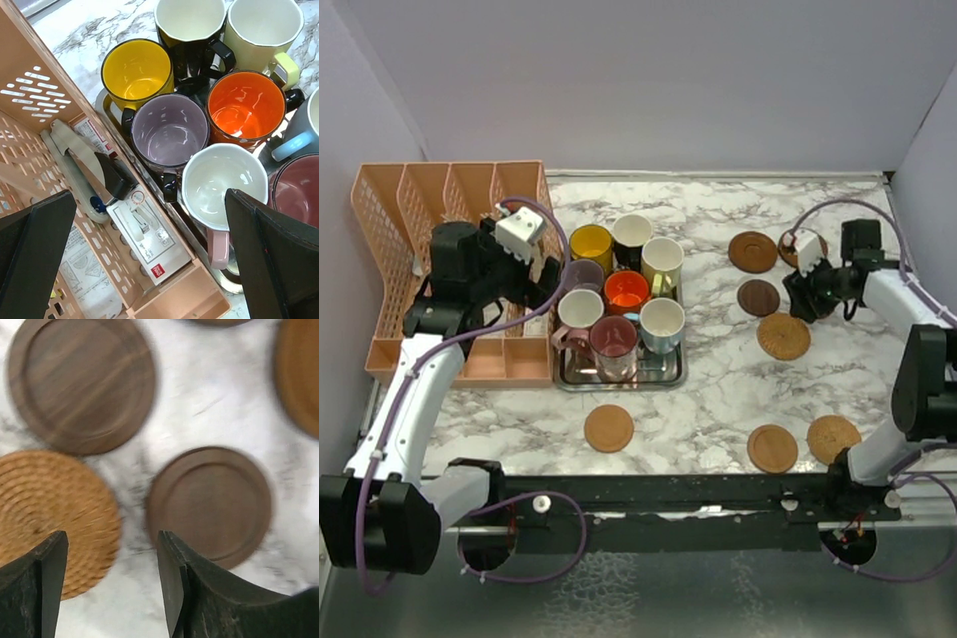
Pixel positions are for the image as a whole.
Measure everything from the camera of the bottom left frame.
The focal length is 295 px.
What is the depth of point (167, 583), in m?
0.120
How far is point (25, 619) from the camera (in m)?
0.085
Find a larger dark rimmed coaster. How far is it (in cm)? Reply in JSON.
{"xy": [82, 385], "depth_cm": 17.5}
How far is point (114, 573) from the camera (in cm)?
21.1
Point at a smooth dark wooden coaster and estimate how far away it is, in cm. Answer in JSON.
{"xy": [212, 506], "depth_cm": 19.7}
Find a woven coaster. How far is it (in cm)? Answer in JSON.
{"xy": [39, 521], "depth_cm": 19.4}
